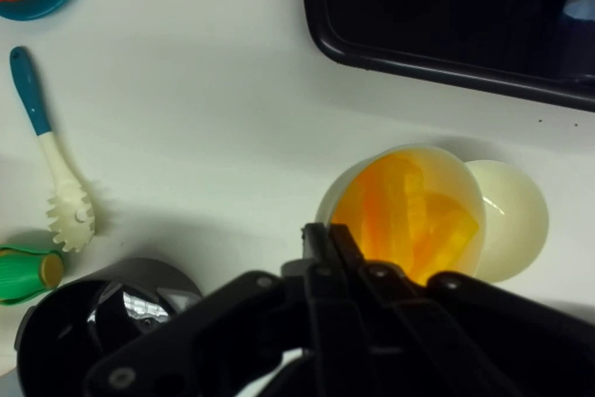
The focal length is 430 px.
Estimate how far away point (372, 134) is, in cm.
31.6
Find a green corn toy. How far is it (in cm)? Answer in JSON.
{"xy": [14, 275], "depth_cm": 31.4}
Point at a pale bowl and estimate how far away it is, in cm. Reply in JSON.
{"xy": [445, 167], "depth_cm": 19.8}
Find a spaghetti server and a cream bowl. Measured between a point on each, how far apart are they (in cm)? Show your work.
Spaghetti server: pixel (70, 211), depth ~ 33.4 cm
Cream bowl: pixel (516, 219), depth ~ 28.7 cm
Offset in the image plane ~ 31.6 cm
Depth offset = 33.4 - 28.7 = 4.7 cm
Straight-line distance = sqrt(offset in the image plane**2 + depth offset**2) = sqrt(31.6**2 + 4.7**2) = 31.9 cm
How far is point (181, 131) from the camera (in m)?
0.331
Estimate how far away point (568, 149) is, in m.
0.302
